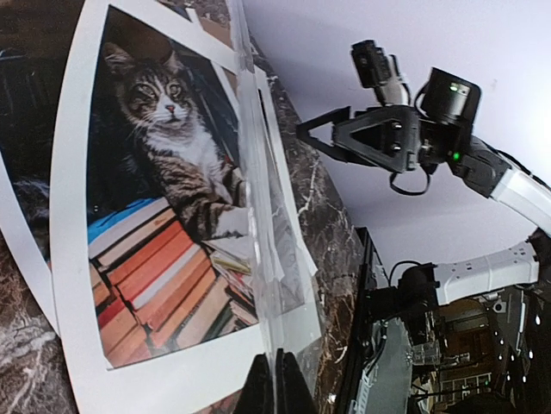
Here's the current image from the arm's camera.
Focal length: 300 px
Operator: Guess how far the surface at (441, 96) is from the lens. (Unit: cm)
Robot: Depth: 29.0 cm.
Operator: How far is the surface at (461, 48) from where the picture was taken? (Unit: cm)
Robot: About 42.3 cm from the camera.
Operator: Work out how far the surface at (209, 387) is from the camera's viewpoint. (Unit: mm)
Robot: Roughly 198 mm from the viewpoint.
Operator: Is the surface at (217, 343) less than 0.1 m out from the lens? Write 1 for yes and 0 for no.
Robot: 0
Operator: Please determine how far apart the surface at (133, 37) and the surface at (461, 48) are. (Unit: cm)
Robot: Looks like 55.2 cm.
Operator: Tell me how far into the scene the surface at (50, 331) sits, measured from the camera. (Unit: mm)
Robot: I'd say 124 mm.
